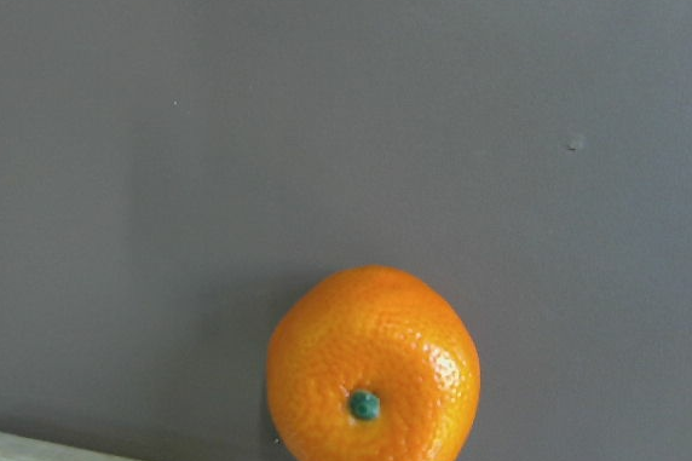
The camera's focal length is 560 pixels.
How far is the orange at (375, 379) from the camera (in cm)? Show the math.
Real span ≈ 6.8 cm
Endpoints: (267, 379), (479, 379)
Apparent span = 479 - 267 = 212 px
Distance from the camera = focal length * real span / apparent span = 560 * 6.8 / 212 = 18.0 cm
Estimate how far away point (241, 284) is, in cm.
23.0
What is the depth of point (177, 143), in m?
0.23
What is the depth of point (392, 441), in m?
0.17
